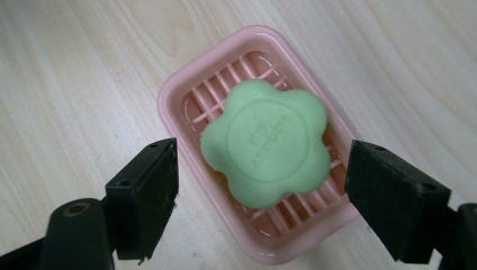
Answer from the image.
Looking at the pink soap dish, how wide is it?
A: 8.4 centimetres B: 1.8 centimetres C: 18.0 centimetres D: 3.9 centimetres
=> A
What's the biggest dimension of the pink soap dish?
A: 5.4 centimetres B: 8.1 centimetres C: 12.1 centimetres D: 3.6 centimetres
=> C
Tell me if the pale green flower-shaped soap bar would slide into a 7.7 centimetres opening without touching the sides.
A: Yes B: No
=> A
